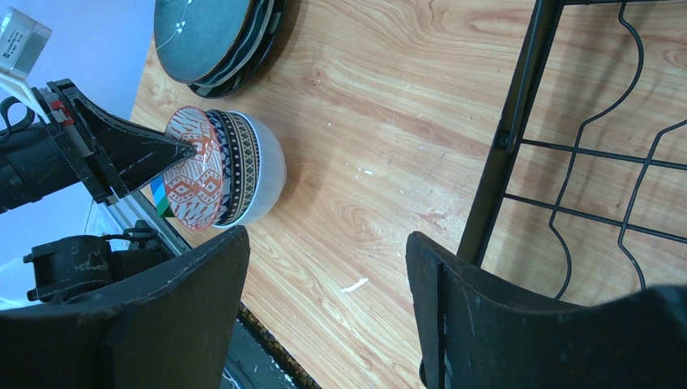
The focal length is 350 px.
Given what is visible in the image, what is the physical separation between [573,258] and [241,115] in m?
0.295

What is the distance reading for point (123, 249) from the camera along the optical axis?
570 millimetres

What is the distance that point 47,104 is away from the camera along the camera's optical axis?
0.262 metres

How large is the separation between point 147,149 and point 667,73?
37.7 centimetres

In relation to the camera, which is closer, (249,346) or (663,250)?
(663,250)

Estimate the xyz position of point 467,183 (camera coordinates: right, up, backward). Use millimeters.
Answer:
(100, 7, -270)

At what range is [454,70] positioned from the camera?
0.282m

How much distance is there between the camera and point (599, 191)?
0.220m

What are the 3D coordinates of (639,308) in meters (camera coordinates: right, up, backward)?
(0.031, -0.012, -0.036)

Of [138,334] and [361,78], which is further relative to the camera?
[361,78]

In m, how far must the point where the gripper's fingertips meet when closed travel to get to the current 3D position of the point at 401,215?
0.163

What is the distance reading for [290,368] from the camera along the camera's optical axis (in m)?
0.373

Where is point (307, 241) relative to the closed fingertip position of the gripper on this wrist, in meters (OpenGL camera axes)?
(-0.028, -0.033, -0.214)

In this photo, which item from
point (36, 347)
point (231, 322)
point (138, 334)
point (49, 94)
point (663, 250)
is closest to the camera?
point (36, 347)

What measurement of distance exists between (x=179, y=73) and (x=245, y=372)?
37.4cm

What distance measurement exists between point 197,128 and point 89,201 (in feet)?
1.854

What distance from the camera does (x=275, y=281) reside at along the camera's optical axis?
38.8 cm

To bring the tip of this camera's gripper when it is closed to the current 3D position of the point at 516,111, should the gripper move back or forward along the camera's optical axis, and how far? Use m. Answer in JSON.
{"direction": "forward", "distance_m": 0.039}

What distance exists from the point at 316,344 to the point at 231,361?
5.65 inches

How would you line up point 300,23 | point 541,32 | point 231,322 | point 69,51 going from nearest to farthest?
1. point 231,322
2. point 541,32
3. point 300,23
4. point 69,51

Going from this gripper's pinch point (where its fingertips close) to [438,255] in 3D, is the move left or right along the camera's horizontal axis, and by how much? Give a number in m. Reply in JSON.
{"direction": "right", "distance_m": 0.036}

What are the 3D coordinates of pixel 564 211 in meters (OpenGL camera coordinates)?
(0.149, -0.013, -0.228)

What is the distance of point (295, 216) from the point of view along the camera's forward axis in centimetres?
37.6

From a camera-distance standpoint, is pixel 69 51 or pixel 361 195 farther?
pixel 69 51

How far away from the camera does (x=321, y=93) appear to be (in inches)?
14.33

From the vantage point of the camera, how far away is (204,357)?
0.336 feet
